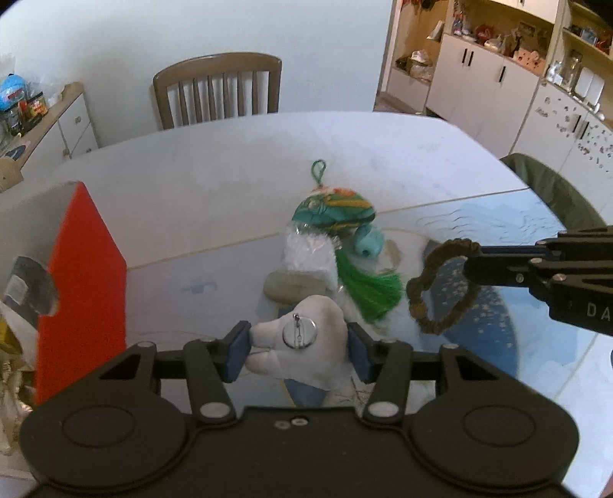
Operator: If I'm looking through this camera, how far away is the green tassel at (368, 285) in millimetres?
Robot: 258 millimeters
Operator: distance camera the spot at (207, 467)
Give it in millimetres.
Robot: 42 millimeters
Operator: how far apart the red box at (82, 276) and the green tassel at (368, 285)
Give it in millimetres.
Robot: 236 millimeters
Operator: What distance is the turquoise toy at (370, 241) from the camera at in millimetres?
Robot: 268 millimeters
Operator: I want the one farther from the camera, the green patterned pouch at (333, 208) or the white table at (230, 164).
Robot: the white table
